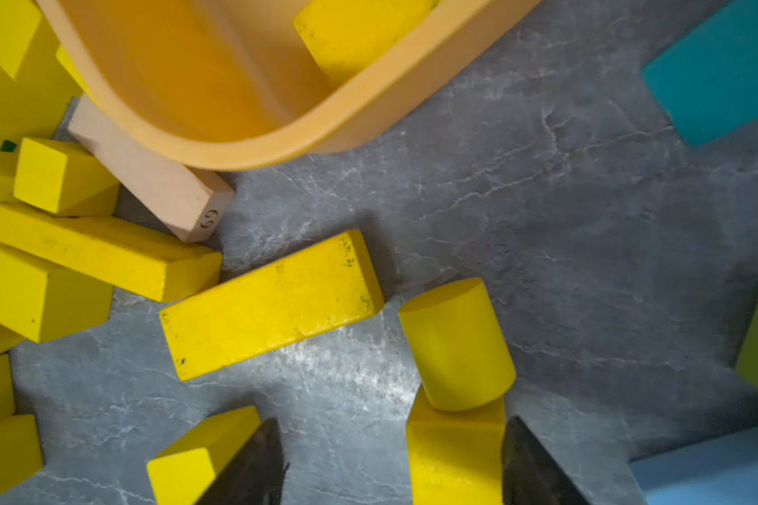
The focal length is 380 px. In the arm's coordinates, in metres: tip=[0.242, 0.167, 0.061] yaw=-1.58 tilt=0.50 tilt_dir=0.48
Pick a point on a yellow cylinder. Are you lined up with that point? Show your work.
Yellow cylinder: pixel (465, 365)
Spot straight below the gripper: (415, 382)
Offset right in the image ~ 0.018 m
Offset up in the image ~ 0.013 m
Image right, in the arm's axes = (cos(yaw), sin(yaw)) = (cos(-1.58), sin(-1.58)) = (-0.009, -1.000)
Image up, in the arm's axes = (-sin(yaw), cos(yaw)) = (1.000, -0.009)
Move = offset right * image right + offset up * image up = 0.018 * (-0.009, -1.000) + 0.013 * (1.000, -0.009) = (0.013, -0.018) m
New position = tip + move = (0.242, 0.167) + (0.013, -0.018) = (0.255, 0.149) m
Distance to move = sqrt(0.013**2 + (-0.018)**2) = 0.022 m
Lined up (within 0.02 m)? 0.022 >= 0.02, so no
